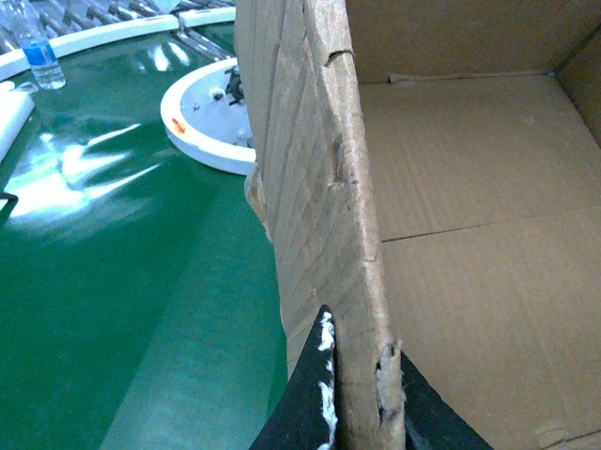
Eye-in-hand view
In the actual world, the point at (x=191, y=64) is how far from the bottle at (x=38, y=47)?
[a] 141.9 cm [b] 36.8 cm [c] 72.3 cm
[b]
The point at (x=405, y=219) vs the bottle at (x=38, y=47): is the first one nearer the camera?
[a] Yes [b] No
[a]
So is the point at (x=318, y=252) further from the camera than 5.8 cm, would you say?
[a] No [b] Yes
[b]
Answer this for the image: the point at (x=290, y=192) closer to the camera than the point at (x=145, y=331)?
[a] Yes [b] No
[a]
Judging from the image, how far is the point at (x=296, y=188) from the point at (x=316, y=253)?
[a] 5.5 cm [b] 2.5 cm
[b]
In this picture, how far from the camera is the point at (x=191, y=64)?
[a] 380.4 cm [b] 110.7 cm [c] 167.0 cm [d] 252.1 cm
[b]
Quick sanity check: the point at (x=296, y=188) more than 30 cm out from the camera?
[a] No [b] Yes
[a]
